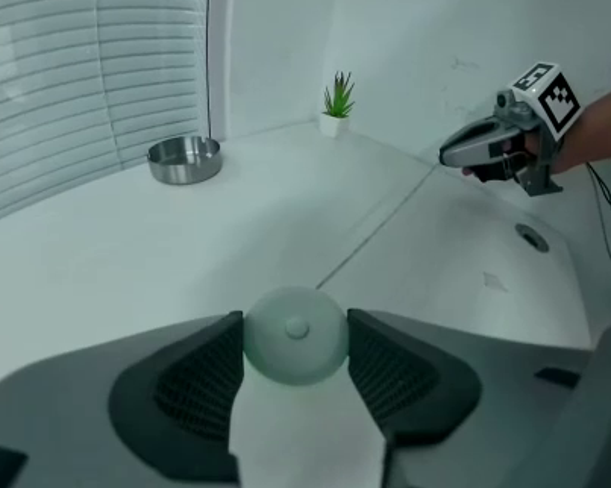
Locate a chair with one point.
I don't see the chair anywhere in the frame.

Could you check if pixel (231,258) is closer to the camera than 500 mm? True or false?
true

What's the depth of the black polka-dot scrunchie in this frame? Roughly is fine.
I can't see the black polka-dot scrunchie here.

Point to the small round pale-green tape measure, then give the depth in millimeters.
(297,335), 103 mm

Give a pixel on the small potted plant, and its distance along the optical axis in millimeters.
(335,97), 407 mm

